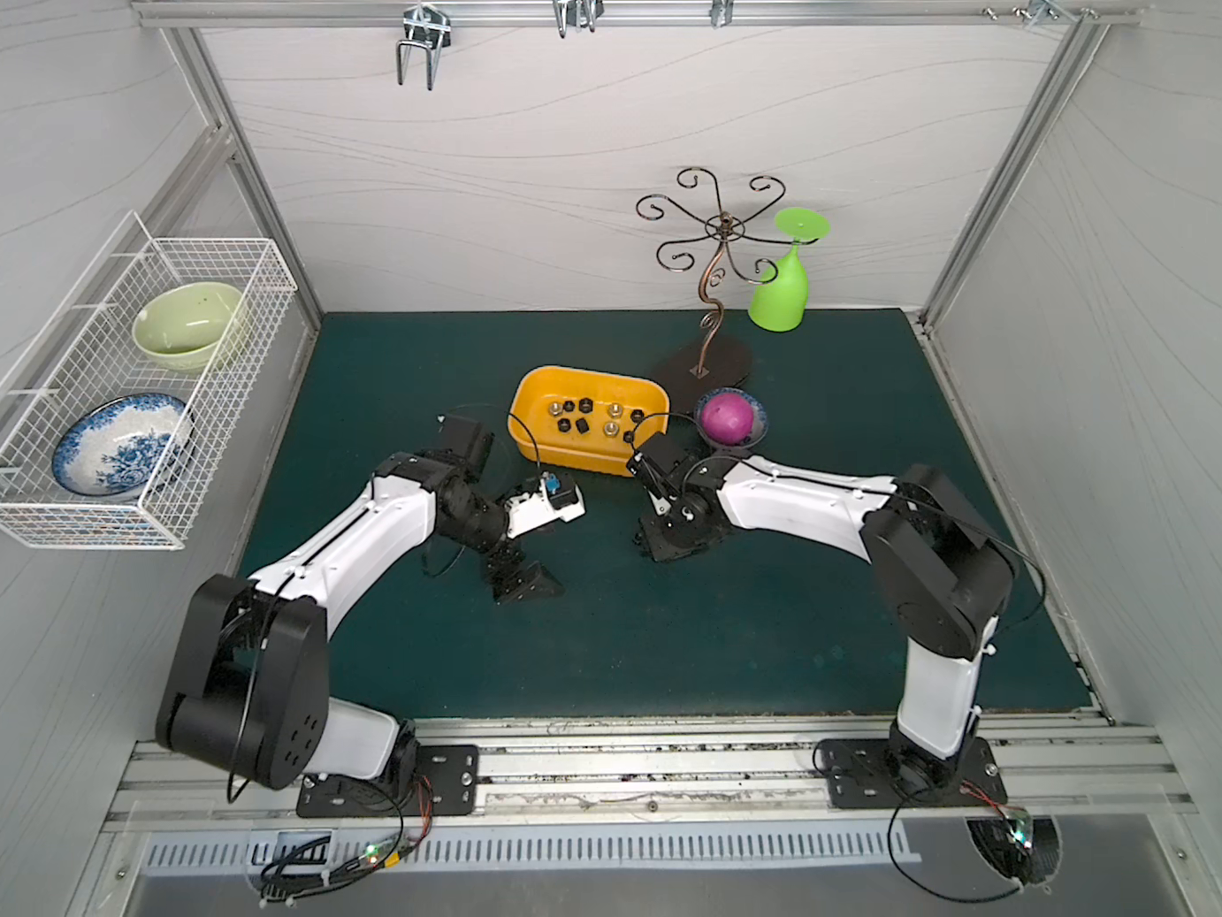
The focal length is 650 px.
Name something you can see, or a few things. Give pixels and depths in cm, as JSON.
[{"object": "green plastic goblet", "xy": [776, 304], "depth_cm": 95.7}, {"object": "white vent grille", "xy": [671, 847], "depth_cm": 71.5}, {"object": "magenta ball", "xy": [727, 417], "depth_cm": 100.4}, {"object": "aluminium top rail", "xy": [150, 4], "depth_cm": 77.9}, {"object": "blue white patterned plate", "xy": [126, 447], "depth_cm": 65.5}, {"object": "brown metal cup stand", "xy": [726, 231], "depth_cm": 90.3}]
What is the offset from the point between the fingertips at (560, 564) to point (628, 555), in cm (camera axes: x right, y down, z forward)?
9.1, 2.1, 11.6
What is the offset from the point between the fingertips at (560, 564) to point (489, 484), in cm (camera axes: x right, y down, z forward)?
-7.7, -11.4, -7.3
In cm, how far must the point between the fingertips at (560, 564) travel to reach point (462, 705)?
21.1
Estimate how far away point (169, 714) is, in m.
0.436
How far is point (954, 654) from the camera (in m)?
0.500
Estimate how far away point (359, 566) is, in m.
0.511
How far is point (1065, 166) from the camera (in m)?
0.931
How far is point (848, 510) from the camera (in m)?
0.542
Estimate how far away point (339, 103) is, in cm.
92.9
